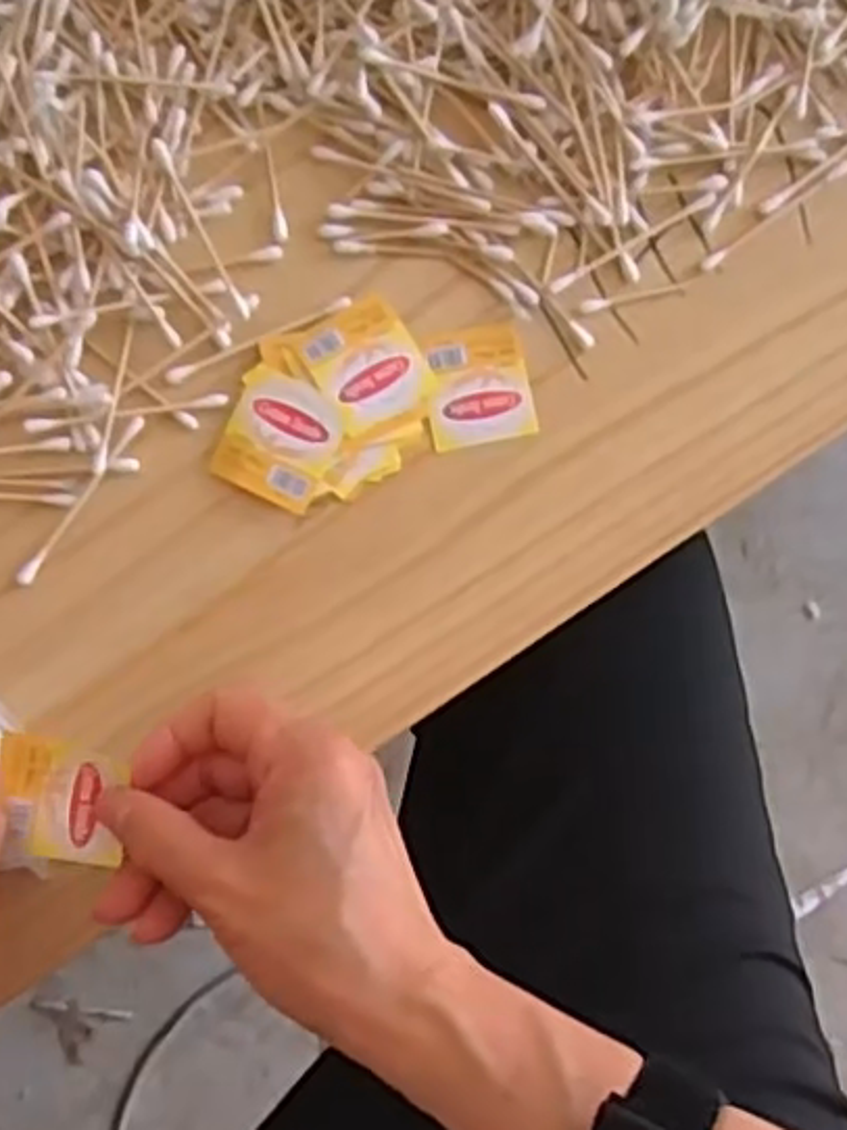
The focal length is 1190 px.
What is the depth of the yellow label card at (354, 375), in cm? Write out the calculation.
Edge pixels: (327, 318), (393, 433)
Physical size ~ 4.8 cm
Size in pixels = sqrt((393 - 327)**2 + (433 - 318)**2) = 133 px
Depth = focal length * physical size / size in pixels = 1190 * 4.8 / 133 = 42.9 cm
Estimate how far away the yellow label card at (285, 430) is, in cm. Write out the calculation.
Edge pixels: (306, 382), (259, 498)
Physical size ~ 4.5 cm
Size in pixels = sqrt((306 - 259)**2 + (498 - 382)**2) = 125 px
Depth = focal length * physical size / size in pixels = 1190 * 4.5 / 125 = 42.8 cm
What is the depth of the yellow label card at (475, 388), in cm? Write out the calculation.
Edge pixels: (464, 330), (487, 444)
Physical size ~ 4.3 cm
Size in pixels = sqrt((487 - 464)**2 + (444 - 330)**2) = 116 px
Depth = focal length * physical size / size in pixels = 1190 * 4.3 / 116 = 44.1 cm
